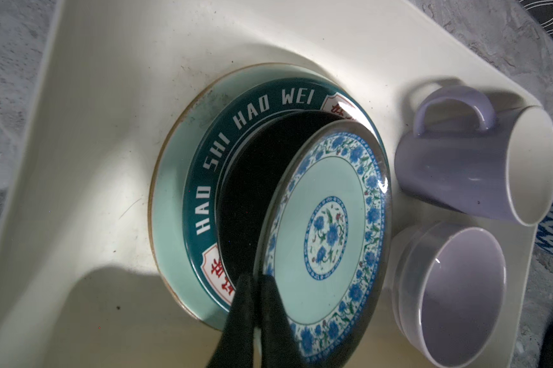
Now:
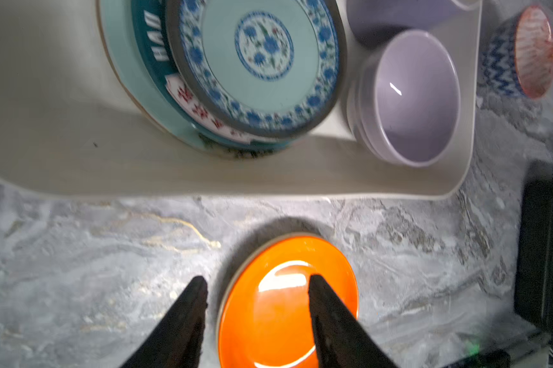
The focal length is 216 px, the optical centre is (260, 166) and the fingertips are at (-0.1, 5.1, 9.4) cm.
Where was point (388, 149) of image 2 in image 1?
[421, 345]
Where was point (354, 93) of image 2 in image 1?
[396, 265]
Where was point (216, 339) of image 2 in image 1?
out of view
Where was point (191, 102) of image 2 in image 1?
[222, 276]
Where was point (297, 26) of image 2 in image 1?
[354, 206]
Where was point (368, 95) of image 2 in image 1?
[415, 288]
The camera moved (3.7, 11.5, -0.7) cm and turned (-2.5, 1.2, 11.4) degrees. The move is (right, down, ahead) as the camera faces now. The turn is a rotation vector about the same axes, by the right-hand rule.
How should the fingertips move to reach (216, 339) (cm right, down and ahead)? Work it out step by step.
Match in image 1: out of view, so can't triangulate
Depth ≈ 20.5 cm
Right of the camera ≈ -4.1 cm
Down from the camera ≈ 15.5 cm
Offset = (right, down, depth) - fingertips = (-4.1, 15.5, 20.5) - (-0.1, 5.1, 9.4) = (-4.0, 10.4, 11.1) cm
Is that point where the fingertips would close? no
